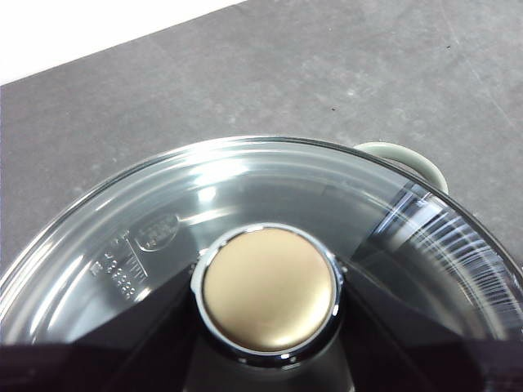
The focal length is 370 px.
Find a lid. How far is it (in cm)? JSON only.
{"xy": [344, 211], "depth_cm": 17.9}
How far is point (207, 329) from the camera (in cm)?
9.6
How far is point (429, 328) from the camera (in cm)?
8.4
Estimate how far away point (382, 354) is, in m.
0.093
